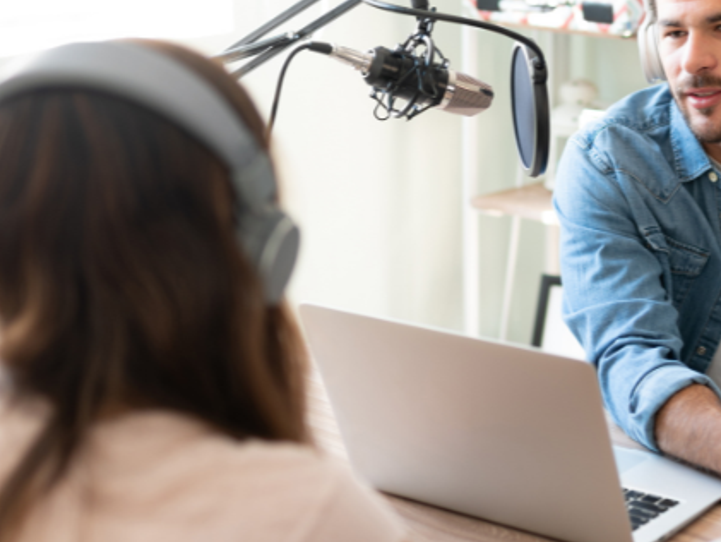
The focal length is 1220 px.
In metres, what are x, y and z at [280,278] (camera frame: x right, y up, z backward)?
(-0.05, -0.01, -0.80)

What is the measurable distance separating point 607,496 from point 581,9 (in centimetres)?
167

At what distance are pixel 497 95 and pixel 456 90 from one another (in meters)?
1.85

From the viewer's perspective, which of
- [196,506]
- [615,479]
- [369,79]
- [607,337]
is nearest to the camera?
[196,506]

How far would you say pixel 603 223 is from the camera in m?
1.58

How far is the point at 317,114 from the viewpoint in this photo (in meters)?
2.71

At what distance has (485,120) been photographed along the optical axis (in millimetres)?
3092

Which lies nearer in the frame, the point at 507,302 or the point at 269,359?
the point at 269,359

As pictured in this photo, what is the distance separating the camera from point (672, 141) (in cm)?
165

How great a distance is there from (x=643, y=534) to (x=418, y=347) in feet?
0.90

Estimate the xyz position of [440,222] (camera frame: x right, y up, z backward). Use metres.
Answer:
(0.20, 0.12, -3.08)

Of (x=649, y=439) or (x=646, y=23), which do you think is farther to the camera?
(x=646, y=23)

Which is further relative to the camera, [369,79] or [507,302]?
[507,302]

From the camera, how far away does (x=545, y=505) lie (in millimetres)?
1100

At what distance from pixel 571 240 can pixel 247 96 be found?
890mm

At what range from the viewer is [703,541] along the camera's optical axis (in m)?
1.11

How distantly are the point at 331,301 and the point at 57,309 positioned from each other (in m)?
2.15

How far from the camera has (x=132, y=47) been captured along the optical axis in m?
0.74

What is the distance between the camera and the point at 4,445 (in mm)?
734

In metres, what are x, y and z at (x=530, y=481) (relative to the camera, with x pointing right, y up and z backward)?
(0.15, -0.19, -1.09)

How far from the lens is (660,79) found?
5.64ft

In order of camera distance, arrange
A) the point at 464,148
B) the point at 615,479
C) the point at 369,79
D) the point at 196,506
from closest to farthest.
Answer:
the point at 196,506
the point at 615,479
the point at 369,79
the point at 464,148

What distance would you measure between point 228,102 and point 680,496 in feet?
2.23
